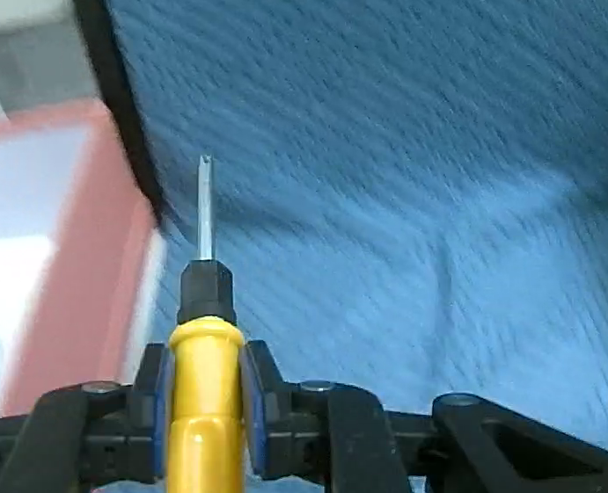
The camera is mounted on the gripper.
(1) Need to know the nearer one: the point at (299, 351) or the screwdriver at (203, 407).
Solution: The screwdriver at (203, 407).
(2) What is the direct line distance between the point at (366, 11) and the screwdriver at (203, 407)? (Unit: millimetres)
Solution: 318 millimetres.
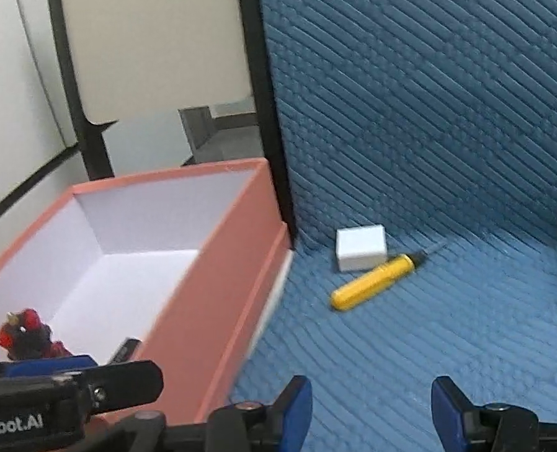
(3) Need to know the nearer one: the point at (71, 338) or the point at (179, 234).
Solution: The point at (71, 338).
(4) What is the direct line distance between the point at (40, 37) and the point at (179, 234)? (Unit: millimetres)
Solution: 442 millimetres.
